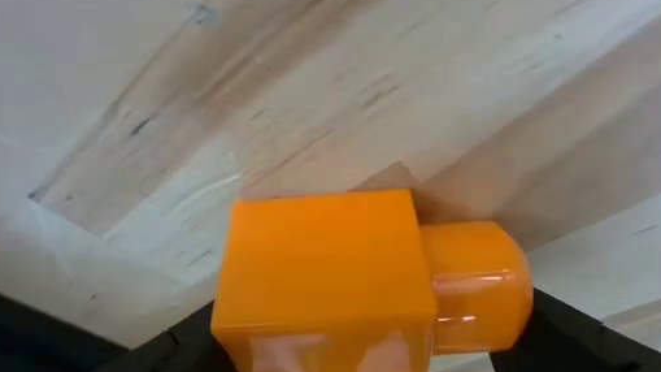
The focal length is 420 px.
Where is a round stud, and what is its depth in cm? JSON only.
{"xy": [474, 286], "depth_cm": 7.6}
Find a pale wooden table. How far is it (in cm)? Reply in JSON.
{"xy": [105, 86], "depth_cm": 7.3}
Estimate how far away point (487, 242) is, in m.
0.08
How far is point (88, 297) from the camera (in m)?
0.12
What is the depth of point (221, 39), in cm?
6.7
